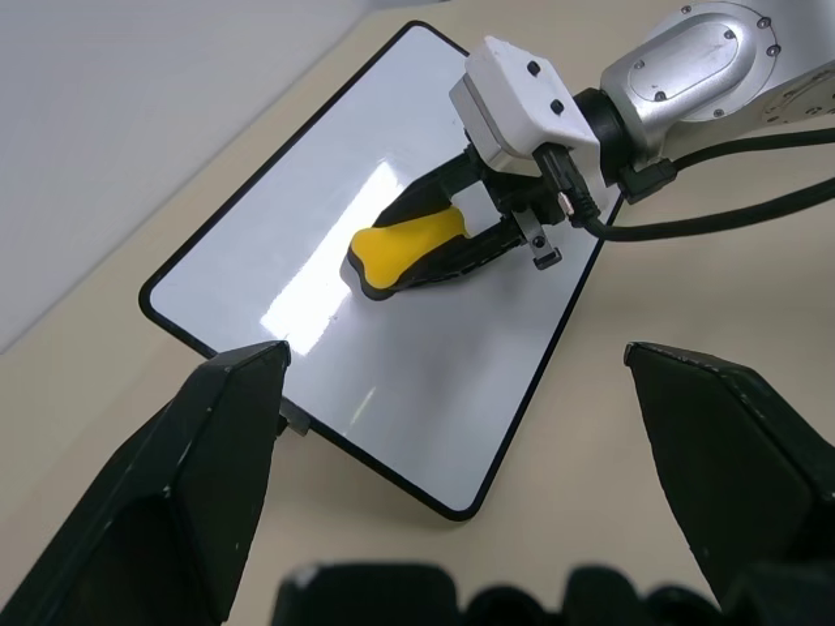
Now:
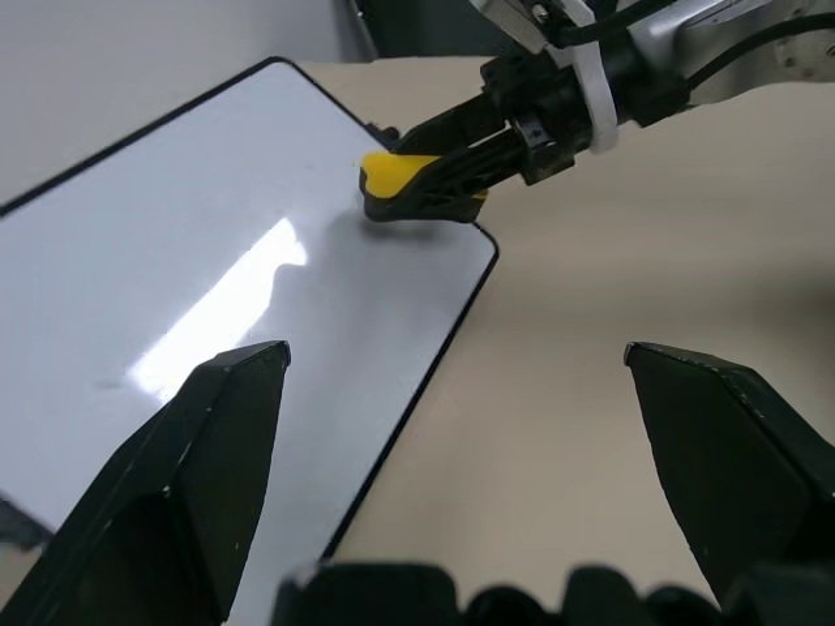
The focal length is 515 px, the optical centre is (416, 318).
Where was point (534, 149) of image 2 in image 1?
moved
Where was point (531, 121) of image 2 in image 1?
moved
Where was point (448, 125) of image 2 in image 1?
moved
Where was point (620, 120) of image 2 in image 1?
moved
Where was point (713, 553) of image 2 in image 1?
on the gripper
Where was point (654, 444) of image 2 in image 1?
on the gripper
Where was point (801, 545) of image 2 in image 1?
on the gripper
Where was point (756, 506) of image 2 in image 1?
on the gripper
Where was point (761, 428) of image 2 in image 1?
on the gripper
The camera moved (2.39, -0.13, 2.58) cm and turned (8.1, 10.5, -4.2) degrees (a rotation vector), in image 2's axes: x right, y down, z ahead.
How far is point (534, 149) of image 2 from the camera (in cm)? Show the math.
In image 1: it moved, so can't triangulate
Depth by eye ≈ 25.5 cm
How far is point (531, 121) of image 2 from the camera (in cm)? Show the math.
In image 1: it moved, so can't triangulate
Depth by eye ≈ 25.5 cm
